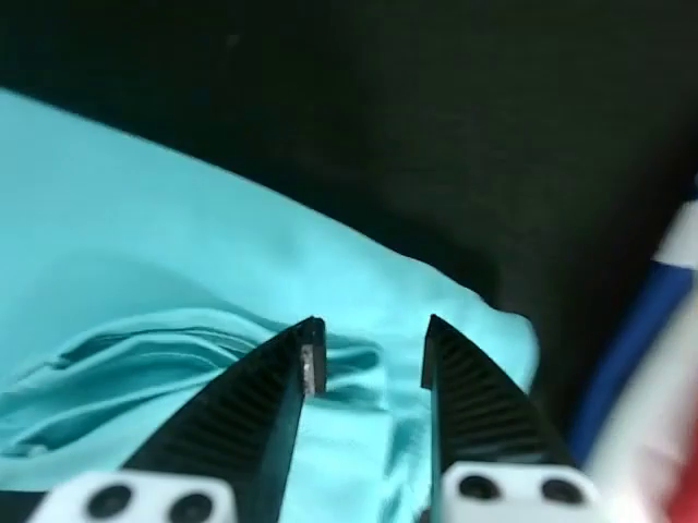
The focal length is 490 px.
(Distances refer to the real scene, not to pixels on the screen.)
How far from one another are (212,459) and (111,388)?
93 mm

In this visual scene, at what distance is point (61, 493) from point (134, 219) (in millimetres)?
101

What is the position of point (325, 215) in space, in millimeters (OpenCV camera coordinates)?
(-11, -16, 164)

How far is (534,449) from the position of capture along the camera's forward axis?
0.085m

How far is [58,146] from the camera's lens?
0.490ft

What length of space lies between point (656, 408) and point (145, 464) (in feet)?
0.463

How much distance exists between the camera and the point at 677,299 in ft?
0.517

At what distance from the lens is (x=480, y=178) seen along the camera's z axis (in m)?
0.164

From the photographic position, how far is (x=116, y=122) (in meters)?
0.152

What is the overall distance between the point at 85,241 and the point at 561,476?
14.7 cm

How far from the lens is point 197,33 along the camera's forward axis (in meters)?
0.148

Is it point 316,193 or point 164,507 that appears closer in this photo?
point 164,507

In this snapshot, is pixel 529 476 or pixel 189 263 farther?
pixel 189 263

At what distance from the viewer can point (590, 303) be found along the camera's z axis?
0.582ft

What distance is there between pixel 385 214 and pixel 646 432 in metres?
0.103

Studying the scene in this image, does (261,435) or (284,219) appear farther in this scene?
(284,219)

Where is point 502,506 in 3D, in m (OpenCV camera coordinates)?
(0.021, 0.035, 0.072)

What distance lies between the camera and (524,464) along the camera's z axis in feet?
0.267

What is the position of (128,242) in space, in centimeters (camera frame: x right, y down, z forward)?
(-7.3, -0.6, 15.7)

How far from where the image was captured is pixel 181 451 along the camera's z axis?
8.5cm

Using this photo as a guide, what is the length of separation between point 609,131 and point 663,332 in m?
0.067
